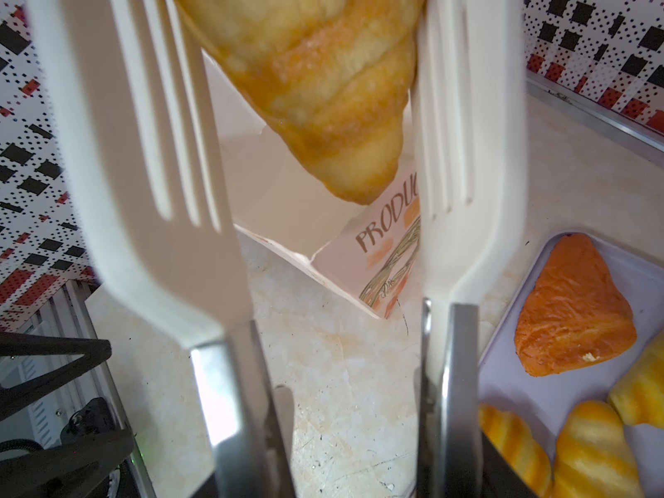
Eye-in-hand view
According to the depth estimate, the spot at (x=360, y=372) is 339 mm from the camera.
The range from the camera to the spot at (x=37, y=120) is 385 mm.
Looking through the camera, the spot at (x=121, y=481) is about 390 mm away.
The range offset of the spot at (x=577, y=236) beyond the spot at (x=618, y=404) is 43 mm.
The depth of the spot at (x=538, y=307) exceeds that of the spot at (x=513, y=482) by 205 mm.
